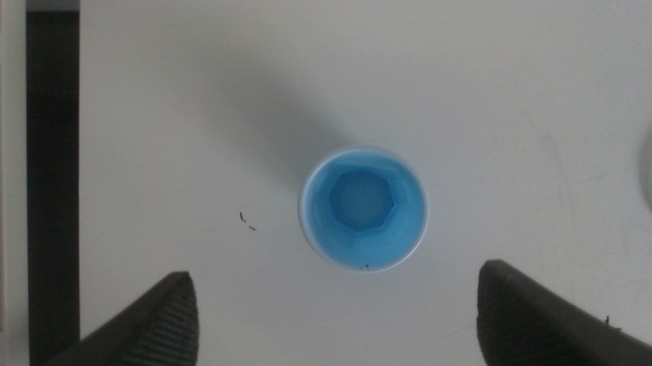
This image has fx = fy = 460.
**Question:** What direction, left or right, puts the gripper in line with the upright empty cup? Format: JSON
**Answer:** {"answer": "right"}

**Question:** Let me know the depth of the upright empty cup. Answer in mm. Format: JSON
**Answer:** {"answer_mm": 331}

